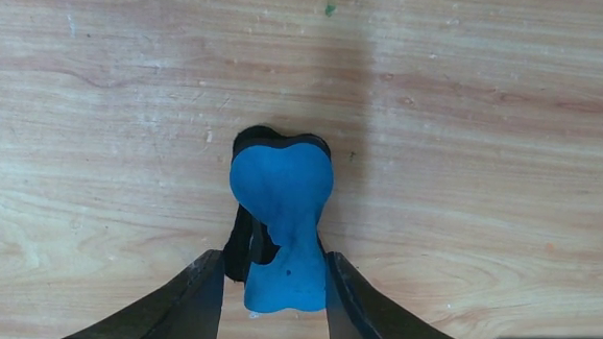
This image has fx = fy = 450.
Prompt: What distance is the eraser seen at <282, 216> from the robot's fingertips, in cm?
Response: ~1.7 cm

